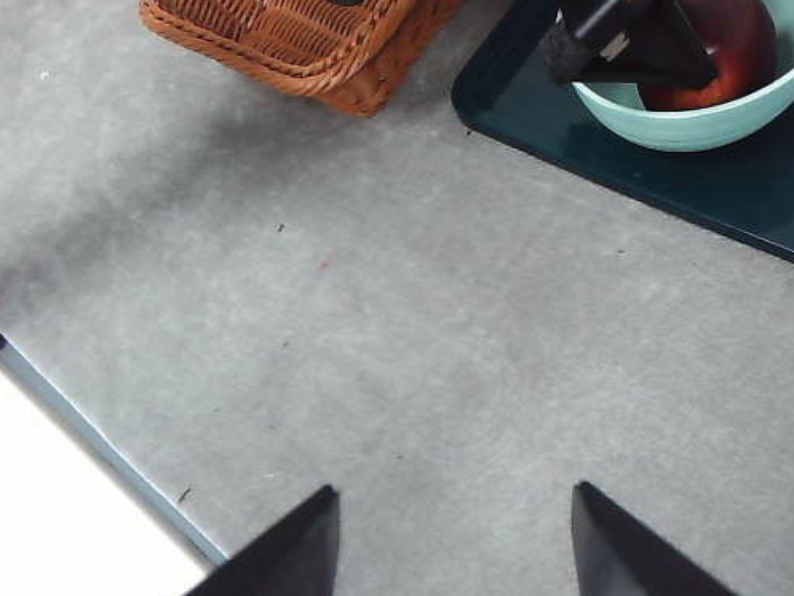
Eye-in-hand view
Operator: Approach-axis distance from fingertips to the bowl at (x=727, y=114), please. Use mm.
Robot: Approximately 201 millimeters.
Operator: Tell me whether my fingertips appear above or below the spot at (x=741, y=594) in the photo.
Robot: In the photo, the fingertips are above the spot at (x=741, y=594).
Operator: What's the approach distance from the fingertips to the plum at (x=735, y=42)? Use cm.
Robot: About 22.9 centimeters.
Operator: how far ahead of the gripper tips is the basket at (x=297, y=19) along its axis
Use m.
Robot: 0.420 meters or so.
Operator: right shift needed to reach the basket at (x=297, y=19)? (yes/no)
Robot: No
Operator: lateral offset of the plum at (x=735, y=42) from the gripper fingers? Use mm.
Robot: Just about 120 millimeters to the right.
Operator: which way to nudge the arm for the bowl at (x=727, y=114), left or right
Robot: Easy: right.
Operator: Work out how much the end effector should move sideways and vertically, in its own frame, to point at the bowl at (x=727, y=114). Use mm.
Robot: Go 111 millimeters to the right and 50 millimeters up.
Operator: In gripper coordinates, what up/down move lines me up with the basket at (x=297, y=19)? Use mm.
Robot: Move the gripper 93 millimeters up.
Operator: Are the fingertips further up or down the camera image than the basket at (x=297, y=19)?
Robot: The fingertips are further down in the camera image.
